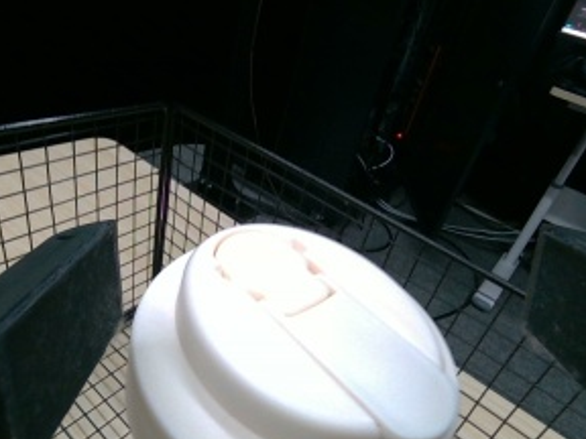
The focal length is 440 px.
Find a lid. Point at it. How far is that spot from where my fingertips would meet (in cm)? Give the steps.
Where the fingertips would meet: pixel (313, 231), depth ≈ 11.2 cm
Lid: pixel (316, 352), depth ≈ 9.8 cm
Ahead = object depth - fingertip depth = 9.8 - 11.2 = -1.4 cm
Right of the fingertips ≈ 0.0 cm
Down from the fingertips ≈ 2.6 cm
Total distance = √(ahead² + right² + down²) = √((-1.4)² + 0.0² + 2.6²) = 3.0 cm
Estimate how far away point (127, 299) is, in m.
0.343
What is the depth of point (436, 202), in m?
1.574
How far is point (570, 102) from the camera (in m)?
1.145
